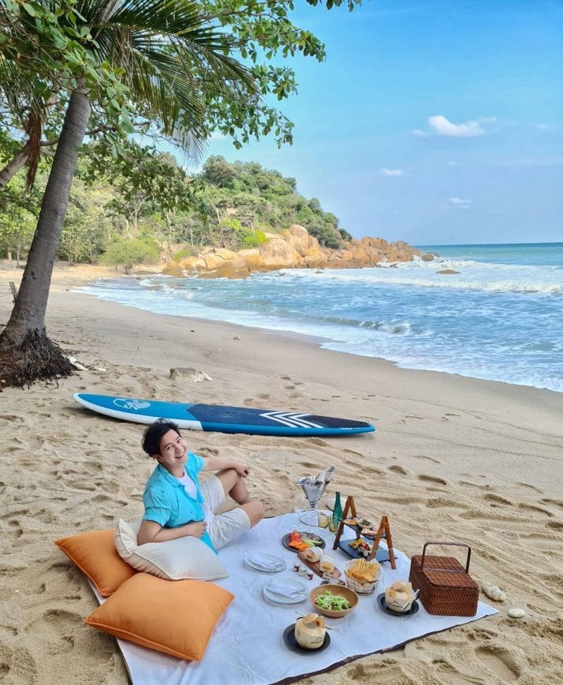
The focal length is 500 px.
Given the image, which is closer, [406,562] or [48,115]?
[406,562]

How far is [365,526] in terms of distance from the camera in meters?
2.91

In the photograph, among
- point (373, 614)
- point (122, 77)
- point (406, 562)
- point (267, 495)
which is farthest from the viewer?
point (122, 77)

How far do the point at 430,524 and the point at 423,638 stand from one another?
1.14 m

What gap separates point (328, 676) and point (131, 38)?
225 inches

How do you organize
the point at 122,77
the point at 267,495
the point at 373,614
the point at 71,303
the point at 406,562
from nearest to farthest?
1. the point at 373,614
2. the point at 406,562
3. the point at 267,495
4. the point at 122,77
5. the point at 71,303

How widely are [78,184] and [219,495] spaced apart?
1447 inches

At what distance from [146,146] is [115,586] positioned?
18.9 ft

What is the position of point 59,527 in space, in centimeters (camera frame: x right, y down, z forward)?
(-133, 111, 298)

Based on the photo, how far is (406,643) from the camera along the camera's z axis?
214 centimetres

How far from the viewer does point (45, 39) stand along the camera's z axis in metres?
3.10

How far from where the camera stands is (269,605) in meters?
2.33

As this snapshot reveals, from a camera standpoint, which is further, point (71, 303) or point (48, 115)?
point (71, 303)

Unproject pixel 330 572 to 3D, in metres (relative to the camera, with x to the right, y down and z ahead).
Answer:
(0.25, 1.19, 2.55)

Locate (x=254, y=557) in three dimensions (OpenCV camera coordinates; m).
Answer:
(-0.15, 1.16, 2.68)

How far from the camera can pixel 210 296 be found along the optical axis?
63.4 feet

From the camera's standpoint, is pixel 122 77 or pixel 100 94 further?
pixel 122 77

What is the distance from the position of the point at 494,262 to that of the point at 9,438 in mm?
47853

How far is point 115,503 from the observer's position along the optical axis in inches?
131

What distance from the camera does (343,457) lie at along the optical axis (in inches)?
172

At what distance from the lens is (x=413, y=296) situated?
18.7 metres

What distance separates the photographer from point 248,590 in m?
2.45

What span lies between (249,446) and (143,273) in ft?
91.5
